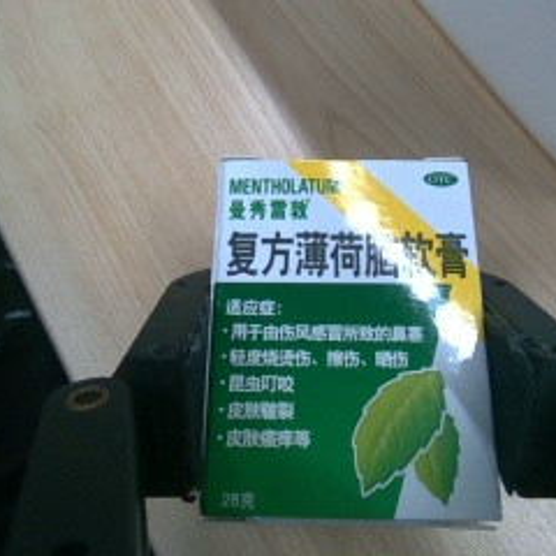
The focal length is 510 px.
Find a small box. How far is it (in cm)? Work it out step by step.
Pixel: (350, 422)
Endpoints: (350, 161), (350, 520)
Span in pixels = 520 - 161 = 359 px
Real span ≈ 5.8 cm
Distance = focal length × real span / span in pixels = 510 × 5.8 / 359 = 8.2 cm
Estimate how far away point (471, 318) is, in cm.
8.2
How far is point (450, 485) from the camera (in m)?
0.075
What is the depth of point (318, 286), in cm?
8.3
